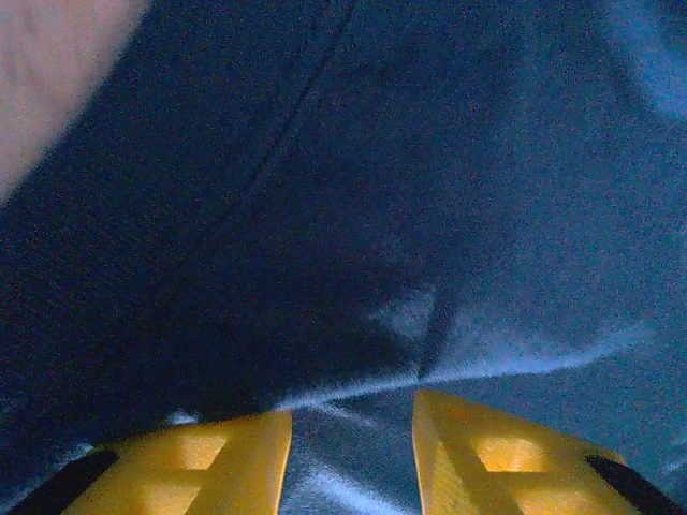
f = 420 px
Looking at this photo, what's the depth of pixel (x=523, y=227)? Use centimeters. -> 11.2cm
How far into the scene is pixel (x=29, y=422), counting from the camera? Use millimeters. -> 67mm
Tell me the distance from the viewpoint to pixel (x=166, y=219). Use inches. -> 2.6in
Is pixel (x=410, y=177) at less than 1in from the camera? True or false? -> False
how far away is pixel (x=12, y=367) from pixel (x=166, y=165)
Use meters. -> 0.039m
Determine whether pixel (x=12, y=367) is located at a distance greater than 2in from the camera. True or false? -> True
